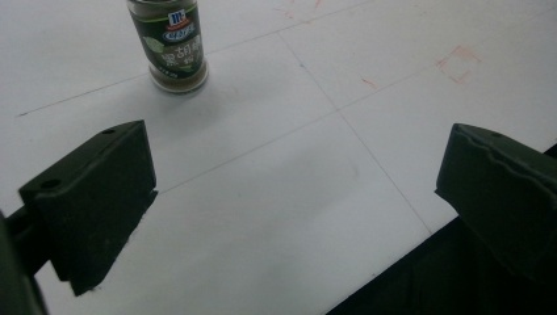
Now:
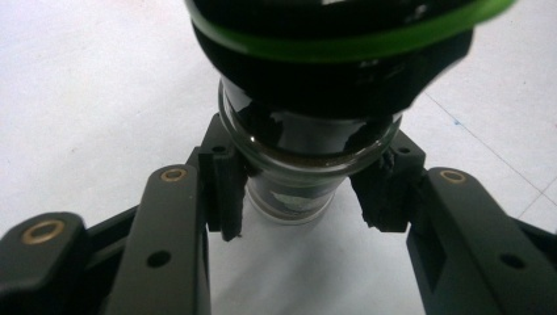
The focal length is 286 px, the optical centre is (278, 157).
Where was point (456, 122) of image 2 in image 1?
[301, 65]
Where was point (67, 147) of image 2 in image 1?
[40, 29]
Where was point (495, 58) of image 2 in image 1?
[342, 37]
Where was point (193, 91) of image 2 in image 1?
hidden
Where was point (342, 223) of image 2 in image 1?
[205, 102]
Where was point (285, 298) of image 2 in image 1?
[155, 132]
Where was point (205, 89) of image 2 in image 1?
hidden
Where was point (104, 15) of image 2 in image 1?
out of view
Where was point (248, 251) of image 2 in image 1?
[141, 104]
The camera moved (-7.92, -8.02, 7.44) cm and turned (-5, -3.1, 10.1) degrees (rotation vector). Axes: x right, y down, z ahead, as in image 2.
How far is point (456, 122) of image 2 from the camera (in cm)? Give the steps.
In image 1: (301, 65)
Lens distortion: small
Without the rotation = (301, 65) rotated by (5, 3.1, -10.1) degrees = (298, 32)
Parallax in x = 298 − 456 = -158 px
Pixels from centre = 298 − 278 = 20 px
Depth = (focal length × move right − pixels from centre × move ahead) / parallax = (286 × (-7.92) − 20 × 7.44) / (-158) = (-2265.12 − 148.8) / (-158) = -2413.92 / (-158) = 15.3 cm
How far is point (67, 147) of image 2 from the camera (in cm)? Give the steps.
In image 1: (40, 29)
Lens distortion: small
Without the rotation = (40, 29) rotated by (5, 3.1, -10.1) degrees = (37, 47)
Parallax in y = 47 − 147 = -100 px
Pixels from centre = 47 − 157 = -110 px
Depth = (focal length × move down − pixels from centre × move ahead) / parallax = (286 × (-8.02) − (-110) × 7.44) / (-100) = (-2293.72 − (-818.4)) / (-100) = -1475.32 / (-100) = 14.8 cm
